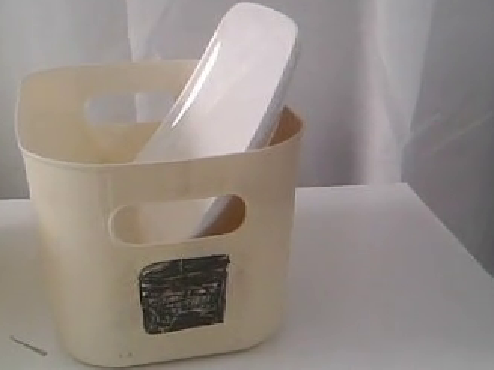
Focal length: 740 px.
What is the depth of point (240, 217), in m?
0.437
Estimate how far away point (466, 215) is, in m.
0.812
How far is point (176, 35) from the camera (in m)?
0.725
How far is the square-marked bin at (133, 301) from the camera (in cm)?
43.4
